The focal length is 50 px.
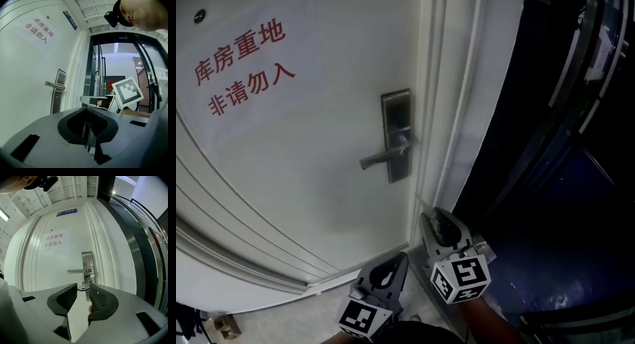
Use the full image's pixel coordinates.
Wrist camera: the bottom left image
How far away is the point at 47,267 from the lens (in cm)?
32.7

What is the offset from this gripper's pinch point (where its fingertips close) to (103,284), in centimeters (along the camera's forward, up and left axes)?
(15.2, -8.6, -12.3)

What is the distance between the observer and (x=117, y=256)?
0.291m

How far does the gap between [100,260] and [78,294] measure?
0.252 metres

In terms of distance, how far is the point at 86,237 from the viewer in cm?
37.2

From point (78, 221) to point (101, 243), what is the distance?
356mm

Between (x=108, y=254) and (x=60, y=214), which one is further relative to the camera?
(x=60, y=214)

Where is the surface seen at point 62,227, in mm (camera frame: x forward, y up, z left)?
(415, 325, 215)

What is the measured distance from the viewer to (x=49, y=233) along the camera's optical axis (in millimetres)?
404

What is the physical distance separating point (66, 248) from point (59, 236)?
150 mm

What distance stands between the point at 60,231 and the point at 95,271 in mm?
465

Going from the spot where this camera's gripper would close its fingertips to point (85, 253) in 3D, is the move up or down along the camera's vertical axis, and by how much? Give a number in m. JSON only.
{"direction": "up", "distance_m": 0.098}

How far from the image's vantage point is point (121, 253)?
0.297 m

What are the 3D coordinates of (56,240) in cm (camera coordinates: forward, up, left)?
(37.9, 16.8, 24.1)

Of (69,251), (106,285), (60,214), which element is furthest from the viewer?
(60,214)

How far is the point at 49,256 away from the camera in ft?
1.140

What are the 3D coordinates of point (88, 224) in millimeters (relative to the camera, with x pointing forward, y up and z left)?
(398, 328, -47)

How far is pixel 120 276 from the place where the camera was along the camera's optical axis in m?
0.257

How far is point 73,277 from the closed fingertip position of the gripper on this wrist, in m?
0.219

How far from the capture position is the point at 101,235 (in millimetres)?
321

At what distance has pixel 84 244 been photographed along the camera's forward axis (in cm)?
35.9

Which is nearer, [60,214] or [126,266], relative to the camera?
[126,266]

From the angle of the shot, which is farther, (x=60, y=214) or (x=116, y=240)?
(x=60, y=214)

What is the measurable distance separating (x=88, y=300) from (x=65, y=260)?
0.310 m

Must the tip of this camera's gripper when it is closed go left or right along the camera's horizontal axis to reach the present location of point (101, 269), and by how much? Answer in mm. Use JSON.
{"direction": "right", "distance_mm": 113}

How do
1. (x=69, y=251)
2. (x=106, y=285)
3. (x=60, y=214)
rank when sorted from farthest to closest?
1. (x=60, y=214)
2. (x=69, y=251)
3. (x=106, y=285)

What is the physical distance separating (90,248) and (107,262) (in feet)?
0.506
